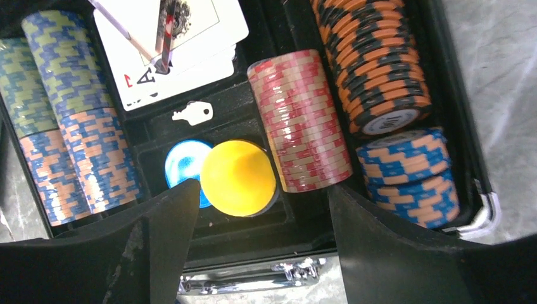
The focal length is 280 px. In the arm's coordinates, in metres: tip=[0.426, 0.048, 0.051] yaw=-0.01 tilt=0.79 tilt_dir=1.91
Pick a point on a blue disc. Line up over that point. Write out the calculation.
Blue disc: pixel (189, 152)
Spot straight below the gripper: (274, 177)
Gap right in the picture ~ -0.064 m
Gap up in the picture ~ 0.011 m
Picture right, in the arm's axes = (cos(yaw), sin(yaw)) = (cos(-0.01), sin(-0.01)) = (1.000, -0.010)
Picture up, in the arm's axes = (-sin(yaw), cos(yaw)) = (0.010, 1.000)
Move = gap right * picture right + gap up * picture up = -0.064 * (1.000, -0.010) + 0.011 * (0.010, 1.000) = (-0.064, 0.012) m
Target = tip + move = (0.426, 0.048) + (-0.064, 0.012) = (0.362, 0.060) m
Length of the move = sqrt((-0.064)**2 + 0.012**2) = 0.065 m
Already lined up (within 0.02 m)? 0.065 >= 0.02, so no
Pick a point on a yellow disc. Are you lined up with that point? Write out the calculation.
Yellow disc: pixel (237, 180)
Spot straight below the gripper: (274, 177)
Gap right in the picture ~ -0.024 m
Gap up in the picture ~ -0.004 m
Picture right, in the arm's axes = (cos(yaw), sin(yaw)) = (cos(-0.01), sin(-0.01)) = (1.000, -0.010)
Picture up, in the arm's axes = (-sin(yaw), cos(yaw)) = (0.010, 1.000)
Move = gap right * picture right + gap up * picture up = -0.024 * (1.000, -0.010) + (-0.004) * (0.010, 1.000) = (-0.024, -0.004) m
Target = tip + move = (0.426, 0.048) + (-0.024, -0.004) = (0.402, 0.044) m
Length of the move = sqrt((-0.024)**2 + (-0.004)**2) = 0.024 m
Lined up (within 0.02 m)? 0.024 >= 0.02, so no
